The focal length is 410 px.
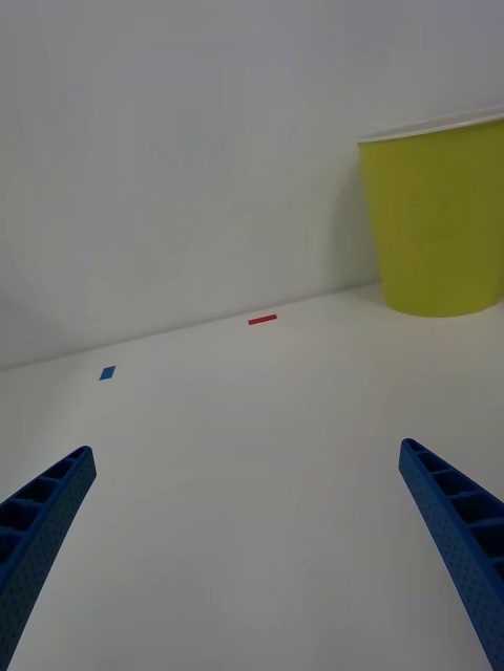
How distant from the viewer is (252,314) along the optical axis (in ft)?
2.194

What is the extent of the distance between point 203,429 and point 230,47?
1.579 feet

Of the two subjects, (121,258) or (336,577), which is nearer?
(336,577)

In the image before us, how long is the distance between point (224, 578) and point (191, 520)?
5.9cm

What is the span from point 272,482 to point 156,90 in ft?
1.658

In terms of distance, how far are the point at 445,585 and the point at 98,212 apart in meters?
0.577

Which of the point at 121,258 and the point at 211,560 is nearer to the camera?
the point at 211,560

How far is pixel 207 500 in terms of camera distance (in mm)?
333

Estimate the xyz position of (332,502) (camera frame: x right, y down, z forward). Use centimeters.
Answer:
(6.1, 12.3, 30.7)

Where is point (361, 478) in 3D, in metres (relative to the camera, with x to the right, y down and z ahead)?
(0.087, 0.110, 0.321)

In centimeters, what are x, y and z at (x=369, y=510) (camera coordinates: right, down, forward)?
(8.5, 12.4, 29.5)

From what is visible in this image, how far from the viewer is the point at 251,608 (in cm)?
24.8

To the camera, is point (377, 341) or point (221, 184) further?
point (221, 184)

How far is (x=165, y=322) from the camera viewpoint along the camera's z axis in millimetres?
666

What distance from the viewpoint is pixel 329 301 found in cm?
64.9

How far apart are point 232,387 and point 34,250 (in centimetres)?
36.8

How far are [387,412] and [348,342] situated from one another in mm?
151

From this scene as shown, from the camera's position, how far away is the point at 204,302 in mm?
658

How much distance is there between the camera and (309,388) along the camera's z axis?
451mm

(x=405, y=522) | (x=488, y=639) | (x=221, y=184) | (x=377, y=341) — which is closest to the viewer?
(x=488, y=639)

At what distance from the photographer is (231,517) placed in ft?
1.025

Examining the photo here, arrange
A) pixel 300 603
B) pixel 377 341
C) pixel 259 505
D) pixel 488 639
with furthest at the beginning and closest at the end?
1. pixel 377 341
2. pixel 259 505
3. pixel 300 603
4. pixel 488 639

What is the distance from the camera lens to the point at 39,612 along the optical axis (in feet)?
0.887
